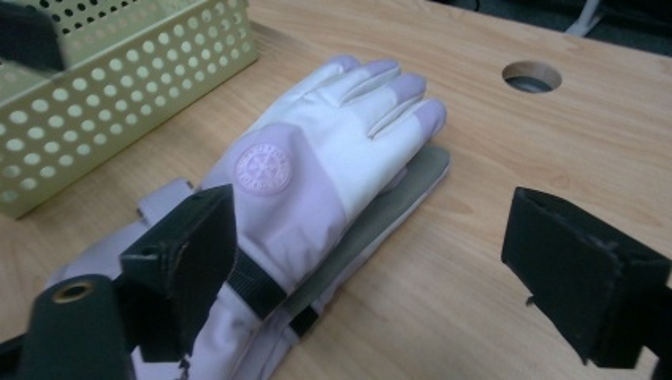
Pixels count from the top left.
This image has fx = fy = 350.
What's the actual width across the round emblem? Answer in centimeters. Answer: 2.7 centimeters
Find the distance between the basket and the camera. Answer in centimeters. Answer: 28.6 centimeters
